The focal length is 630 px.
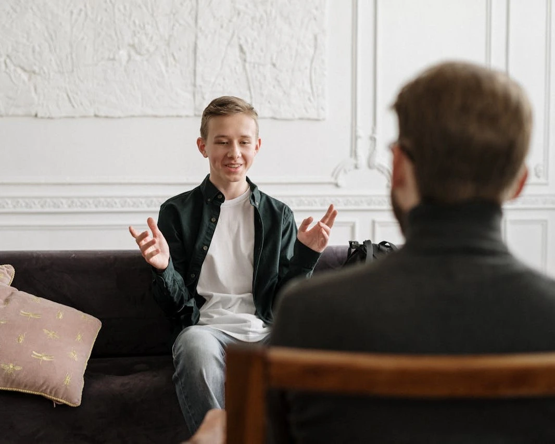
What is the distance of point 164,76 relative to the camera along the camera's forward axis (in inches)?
152

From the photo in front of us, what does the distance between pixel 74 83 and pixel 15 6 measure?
558 mm

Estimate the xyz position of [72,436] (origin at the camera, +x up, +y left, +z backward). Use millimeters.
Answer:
(-648, 618, -1894)

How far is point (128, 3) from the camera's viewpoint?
3812mm

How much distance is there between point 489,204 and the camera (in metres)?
0.76

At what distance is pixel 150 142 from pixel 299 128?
3.11 feet

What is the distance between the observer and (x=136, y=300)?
2.31 m

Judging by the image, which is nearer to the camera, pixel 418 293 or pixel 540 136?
pixel 418 293

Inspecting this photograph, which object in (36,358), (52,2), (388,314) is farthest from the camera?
(52,2)

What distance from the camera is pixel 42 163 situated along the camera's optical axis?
3.80m

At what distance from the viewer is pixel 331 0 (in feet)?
13.3

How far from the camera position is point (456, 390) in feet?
2.00

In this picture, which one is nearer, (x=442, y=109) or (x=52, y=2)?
(x=442, y=109)

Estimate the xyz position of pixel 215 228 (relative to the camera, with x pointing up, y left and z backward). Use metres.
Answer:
(-0.02, 0.22, -2.22)

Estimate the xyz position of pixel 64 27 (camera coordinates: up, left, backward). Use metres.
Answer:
(1.17, 1.28, -3.77)

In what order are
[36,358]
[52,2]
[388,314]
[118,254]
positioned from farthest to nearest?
[52,2] > [118,254] > [36,358] > [388,314]

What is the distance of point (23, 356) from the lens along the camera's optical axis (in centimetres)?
196

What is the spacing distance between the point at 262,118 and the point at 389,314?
11.1 ft

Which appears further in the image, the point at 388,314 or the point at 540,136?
the point at 540,136

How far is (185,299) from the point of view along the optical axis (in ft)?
6.79

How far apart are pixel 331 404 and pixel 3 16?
3.75 metres

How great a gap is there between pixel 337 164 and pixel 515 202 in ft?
4.25

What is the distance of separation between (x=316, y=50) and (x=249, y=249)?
219 centimetres
